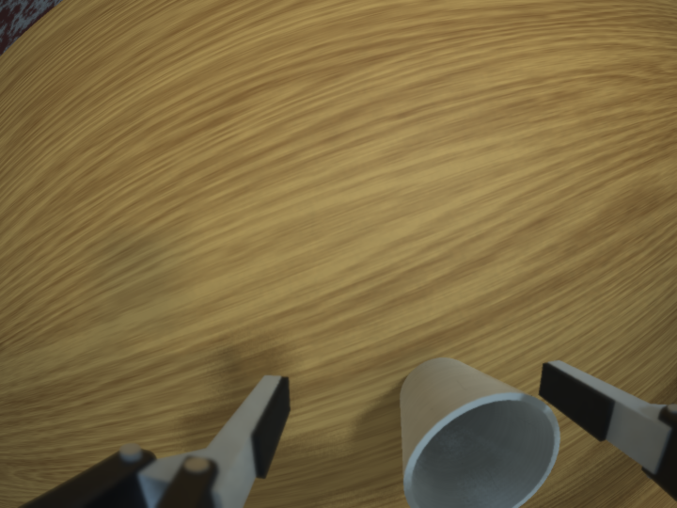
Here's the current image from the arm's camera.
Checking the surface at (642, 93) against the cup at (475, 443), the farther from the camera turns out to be the surface at (642, 93).
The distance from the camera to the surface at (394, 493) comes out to 19 centimetres.
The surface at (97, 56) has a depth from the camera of 19 centimetres.
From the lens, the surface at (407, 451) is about 12 centimetres away.
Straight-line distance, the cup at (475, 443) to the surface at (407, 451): 7 centimetres.
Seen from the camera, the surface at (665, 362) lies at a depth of 18 centimetres.
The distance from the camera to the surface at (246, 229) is 19 centimetres.
